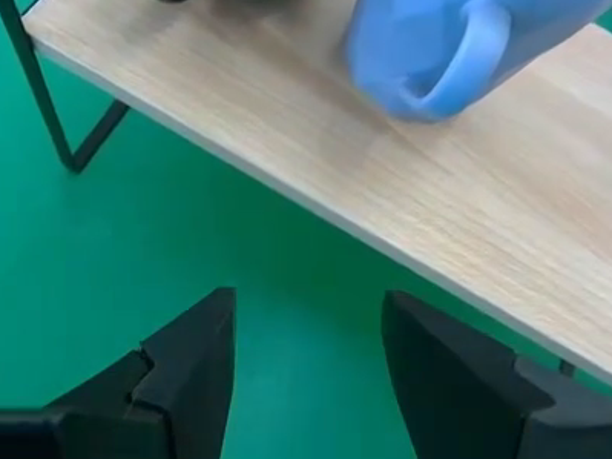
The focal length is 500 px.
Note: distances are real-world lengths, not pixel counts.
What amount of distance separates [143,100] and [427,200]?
0.14 m

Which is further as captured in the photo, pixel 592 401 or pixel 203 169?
pixel 203 169

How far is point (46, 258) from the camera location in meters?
0.31

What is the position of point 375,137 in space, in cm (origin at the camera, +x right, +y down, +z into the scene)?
(3.2, -4.4, 23.7)

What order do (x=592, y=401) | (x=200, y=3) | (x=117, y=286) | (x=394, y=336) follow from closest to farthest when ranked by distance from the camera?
1. (x=592, y=401)
2. (x=394, y=336)
3. (x=200, y=3)
4. (x=117, y=286)

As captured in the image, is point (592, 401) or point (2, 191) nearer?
point (592, 401)

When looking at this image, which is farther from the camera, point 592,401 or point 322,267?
point 322,267

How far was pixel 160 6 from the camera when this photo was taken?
223 mm

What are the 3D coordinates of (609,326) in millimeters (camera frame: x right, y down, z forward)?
(141, 45, 243)

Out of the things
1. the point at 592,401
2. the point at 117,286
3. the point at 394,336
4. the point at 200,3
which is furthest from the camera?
the point at 117,286

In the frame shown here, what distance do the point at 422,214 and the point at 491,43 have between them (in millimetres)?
87

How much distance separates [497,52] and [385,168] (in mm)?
79

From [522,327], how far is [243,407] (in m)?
0.18

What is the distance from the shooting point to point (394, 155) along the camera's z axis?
0.24 m

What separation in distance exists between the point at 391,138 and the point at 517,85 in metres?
0.09

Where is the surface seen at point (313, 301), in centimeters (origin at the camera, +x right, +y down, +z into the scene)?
(0.5, 5.1, 35.6)

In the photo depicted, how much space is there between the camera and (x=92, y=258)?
0.32m

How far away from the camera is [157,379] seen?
0.06 metres

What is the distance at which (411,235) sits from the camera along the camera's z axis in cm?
22.7

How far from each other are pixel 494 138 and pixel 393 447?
212 mm

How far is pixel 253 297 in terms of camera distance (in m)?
0.34

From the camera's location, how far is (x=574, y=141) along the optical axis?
0.902ft

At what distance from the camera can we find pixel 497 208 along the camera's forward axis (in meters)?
0.25
